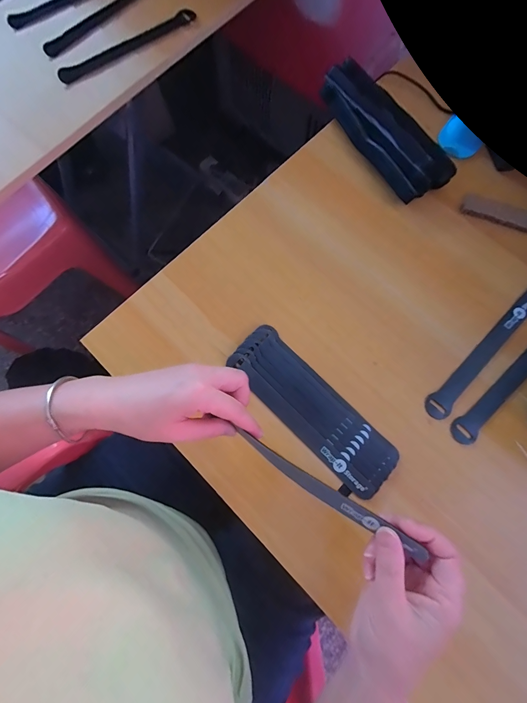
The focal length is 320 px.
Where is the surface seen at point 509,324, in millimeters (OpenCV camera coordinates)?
(287, -32, 373)

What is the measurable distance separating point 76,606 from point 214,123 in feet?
3.92

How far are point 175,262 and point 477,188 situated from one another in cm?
40.6

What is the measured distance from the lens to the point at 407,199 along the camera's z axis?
0.41 m

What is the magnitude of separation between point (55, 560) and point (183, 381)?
12.9 cm

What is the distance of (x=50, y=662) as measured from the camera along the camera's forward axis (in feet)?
0.49

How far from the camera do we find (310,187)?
41.5cm

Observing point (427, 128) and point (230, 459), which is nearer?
point (230, 459)

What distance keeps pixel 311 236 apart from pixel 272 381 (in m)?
0.20

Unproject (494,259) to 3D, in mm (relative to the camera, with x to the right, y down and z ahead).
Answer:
(286, -113, 394)

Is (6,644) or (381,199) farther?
(381,199)

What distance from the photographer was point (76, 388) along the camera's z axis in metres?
0.26

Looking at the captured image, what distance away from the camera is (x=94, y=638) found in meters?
0.16

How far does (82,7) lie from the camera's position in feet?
1.54

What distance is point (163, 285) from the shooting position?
385 millimetres

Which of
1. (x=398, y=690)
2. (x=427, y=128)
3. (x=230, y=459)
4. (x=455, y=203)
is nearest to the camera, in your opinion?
(x=398, y=690)

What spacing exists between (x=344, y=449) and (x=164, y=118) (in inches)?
41.22

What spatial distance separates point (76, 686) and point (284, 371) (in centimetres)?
26.2

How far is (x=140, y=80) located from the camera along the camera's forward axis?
16.82 inches

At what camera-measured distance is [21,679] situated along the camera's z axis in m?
0.14

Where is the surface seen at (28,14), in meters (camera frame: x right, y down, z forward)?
(-0.338, -0.485, 0.460)

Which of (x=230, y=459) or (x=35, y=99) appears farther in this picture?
(x=35, y=99)

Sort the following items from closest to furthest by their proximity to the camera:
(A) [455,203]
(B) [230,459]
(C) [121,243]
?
(B) [230,459], (A) [455,203], (C) [121,243]
